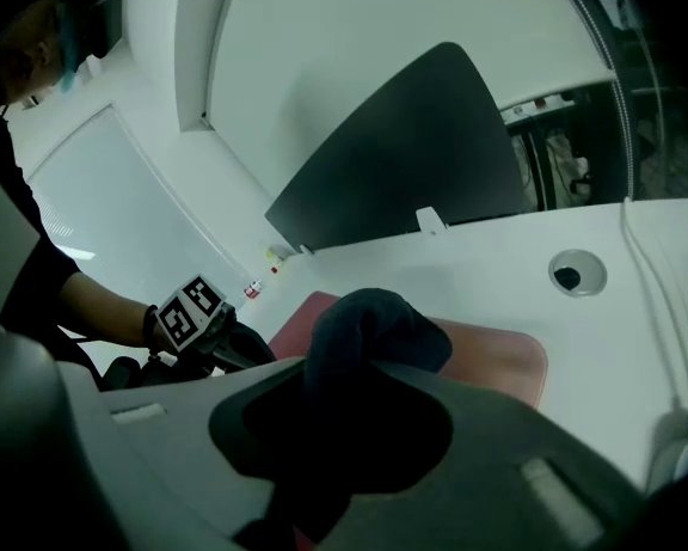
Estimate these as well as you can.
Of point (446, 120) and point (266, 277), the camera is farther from point (266, 277).
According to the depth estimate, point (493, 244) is 0.21 meters from the camera.
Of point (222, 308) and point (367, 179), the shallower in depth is point (222, 308).
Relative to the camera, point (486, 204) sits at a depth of 0.21 meters.
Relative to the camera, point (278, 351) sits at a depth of 0.36 meters.
